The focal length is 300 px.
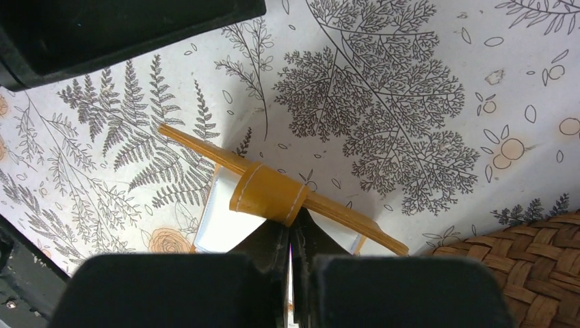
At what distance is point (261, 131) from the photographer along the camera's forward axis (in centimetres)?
17.6

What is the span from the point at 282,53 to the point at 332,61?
0.090 ft

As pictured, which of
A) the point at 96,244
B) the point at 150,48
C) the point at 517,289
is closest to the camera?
the point at 150,48

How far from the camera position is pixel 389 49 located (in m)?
0.145

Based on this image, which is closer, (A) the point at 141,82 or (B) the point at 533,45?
(B) the point at 533,45

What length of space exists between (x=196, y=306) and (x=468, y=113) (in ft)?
0.510

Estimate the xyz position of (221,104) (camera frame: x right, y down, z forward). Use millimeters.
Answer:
(-43, -38, 176)

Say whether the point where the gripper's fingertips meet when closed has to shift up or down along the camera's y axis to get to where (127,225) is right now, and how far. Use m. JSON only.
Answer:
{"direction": "down", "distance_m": 0.027}

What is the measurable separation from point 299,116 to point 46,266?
281 millimetres

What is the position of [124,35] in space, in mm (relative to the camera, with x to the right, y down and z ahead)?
(-56, -44, 97)

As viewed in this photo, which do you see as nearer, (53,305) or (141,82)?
(141,82)

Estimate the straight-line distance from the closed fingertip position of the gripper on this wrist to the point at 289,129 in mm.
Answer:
46

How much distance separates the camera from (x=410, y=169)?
0.527ft

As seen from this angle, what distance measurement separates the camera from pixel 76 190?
0.231 metres

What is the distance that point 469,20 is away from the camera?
13.3cm

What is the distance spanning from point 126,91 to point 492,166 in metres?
0.220

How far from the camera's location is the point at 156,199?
0.212 metres

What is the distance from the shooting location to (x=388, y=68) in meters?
0.148

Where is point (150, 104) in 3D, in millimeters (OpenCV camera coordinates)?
(-91, -41, 189)

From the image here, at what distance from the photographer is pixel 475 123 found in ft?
0.477

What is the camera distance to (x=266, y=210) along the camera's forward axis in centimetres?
11.3

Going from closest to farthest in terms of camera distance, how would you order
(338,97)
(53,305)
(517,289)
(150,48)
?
1. (150,48)
2. (517,289)
3. (338,97)
4. (53,305)

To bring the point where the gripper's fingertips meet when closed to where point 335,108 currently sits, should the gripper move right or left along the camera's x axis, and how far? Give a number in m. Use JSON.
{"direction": "right", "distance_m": 0.024}

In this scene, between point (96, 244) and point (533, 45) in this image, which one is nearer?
point (533, 45)

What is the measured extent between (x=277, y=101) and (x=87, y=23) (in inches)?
3.71

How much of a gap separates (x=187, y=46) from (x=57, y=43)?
8.9cm

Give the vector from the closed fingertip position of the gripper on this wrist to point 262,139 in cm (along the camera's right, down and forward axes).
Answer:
(-1.7, -3.5, 2.8)
